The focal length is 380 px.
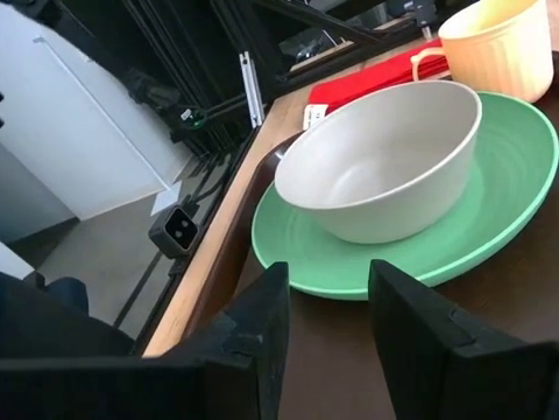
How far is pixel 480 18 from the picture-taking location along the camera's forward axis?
0.36 metres

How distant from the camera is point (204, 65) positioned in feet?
9.00

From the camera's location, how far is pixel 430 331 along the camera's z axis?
64 millimetres

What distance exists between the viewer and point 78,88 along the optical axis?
2777 mm

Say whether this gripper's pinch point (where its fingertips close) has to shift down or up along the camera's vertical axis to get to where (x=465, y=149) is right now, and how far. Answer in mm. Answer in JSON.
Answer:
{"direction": "up", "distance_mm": 58}

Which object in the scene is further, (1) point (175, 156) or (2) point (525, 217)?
(1) point (175, 156)

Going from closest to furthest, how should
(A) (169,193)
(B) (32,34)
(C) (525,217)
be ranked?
(C) (525,217) → (B) (32,34) → (A) (169,193)

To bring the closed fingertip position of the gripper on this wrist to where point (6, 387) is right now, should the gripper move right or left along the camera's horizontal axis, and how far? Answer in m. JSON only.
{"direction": "left", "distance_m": 0.039}

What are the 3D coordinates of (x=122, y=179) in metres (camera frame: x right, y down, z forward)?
(-1.344, -0.265, 3.266)

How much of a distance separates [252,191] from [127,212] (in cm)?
305.6

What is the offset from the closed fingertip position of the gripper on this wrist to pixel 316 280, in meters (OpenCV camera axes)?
(0.015, 0.035, 0.181)

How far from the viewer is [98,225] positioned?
3378 millimetres

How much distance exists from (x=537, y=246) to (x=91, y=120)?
3.23 m

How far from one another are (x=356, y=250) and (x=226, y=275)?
0.13m

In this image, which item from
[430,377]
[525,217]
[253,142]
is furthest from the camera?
[253,142]

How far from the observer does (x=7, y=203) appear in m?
3.48

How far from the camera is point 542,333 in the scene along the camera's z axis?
0.665 feet

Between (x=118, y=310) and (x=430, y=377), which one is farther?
(x=118, y=310)

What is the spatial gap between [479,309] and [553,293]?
0.04 meters

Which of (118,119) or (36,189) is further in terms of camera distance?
(36,189)

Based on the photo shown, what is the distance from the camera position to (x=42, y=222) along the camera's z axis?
11.873 feet

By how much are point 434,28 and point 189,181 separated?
107.96 inches

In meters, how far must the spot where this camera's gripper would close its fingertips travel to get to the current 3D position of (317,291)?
0.15

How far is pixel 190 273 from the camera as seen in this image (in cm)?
42.5

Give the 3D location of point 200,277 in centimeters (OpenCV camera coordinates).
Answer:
(-8.4, 7.2, 40.8)

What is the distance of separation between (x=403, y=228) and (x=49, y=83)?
3.20 m

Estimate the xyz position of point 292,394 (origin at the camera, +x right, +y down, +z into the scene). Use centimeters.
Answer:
(0.9, 12.3, 25.0)
